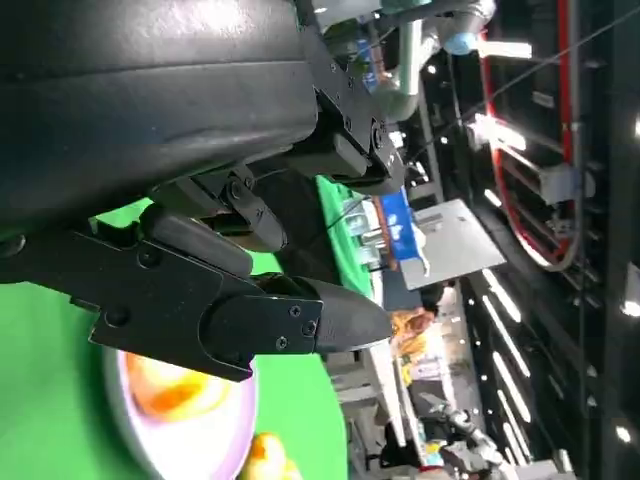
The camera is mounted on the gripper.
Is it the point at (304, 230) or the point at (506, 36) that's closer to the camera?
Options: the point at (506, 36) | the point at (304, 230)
the point at (304, 230)
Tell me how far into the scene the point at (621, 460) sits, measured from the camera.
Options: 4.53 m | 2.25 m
4.53 m
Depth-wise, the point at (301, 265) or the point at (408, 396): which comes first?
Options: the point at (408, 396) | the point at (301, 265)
the point at (301, 265)
